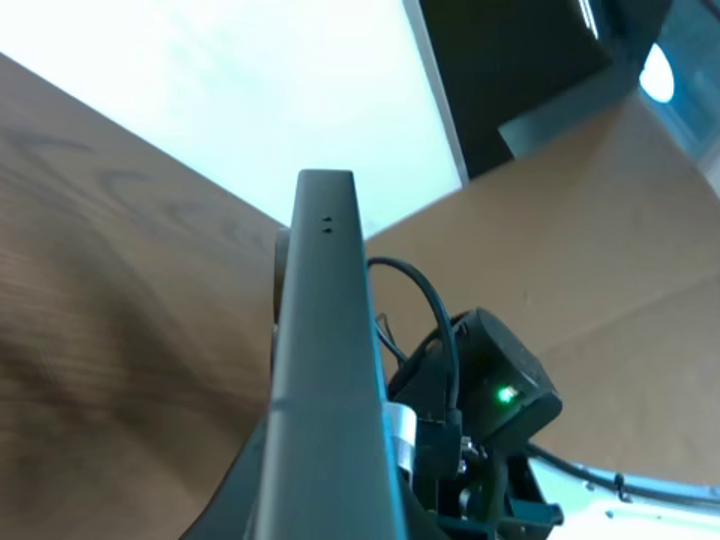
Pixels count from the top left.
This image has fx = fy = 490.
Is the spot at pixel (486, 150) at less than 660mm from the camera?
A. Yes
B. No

B

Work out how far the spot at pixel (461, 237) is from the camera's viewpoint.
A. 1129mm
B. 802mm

A

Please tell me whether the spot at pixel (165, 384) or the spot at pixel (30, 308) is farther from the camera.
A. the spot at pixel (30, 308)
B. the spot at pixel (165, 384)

B

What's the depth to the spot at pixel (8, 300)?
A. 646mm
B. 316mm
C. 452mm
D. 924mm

B

